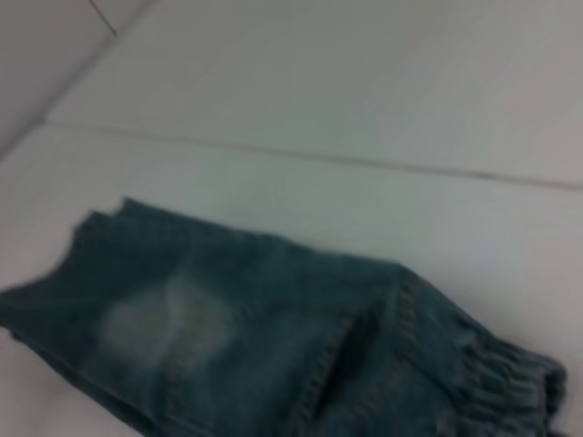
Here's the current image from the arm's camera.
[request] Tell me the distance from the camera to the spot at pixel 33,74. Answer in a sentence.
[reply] It's 83.8 centimetres away.
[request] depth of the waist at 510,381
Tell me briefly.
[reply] 30.2 centimetres from the camera.
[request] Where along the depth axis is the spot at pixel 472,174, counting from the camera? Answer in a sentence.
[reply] I'd say 44.4 centimetres.
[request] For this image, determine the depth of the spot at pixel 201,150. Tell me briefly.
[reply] 62.2 centimetres.
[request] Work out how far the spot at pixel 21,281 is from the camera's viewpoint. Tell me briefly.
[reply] 60.5 centimetres, roughly.
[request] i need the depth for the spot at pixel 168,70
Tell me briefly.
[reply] Approximately 78.3 centimetres.
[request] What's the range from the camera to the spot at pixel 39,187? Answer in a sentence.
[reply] The camera is 72.1 centimetres from the spot at pixel 39,187.
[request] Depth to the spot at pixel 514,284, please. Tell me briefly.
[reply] Maybe 37.2 centimetres.
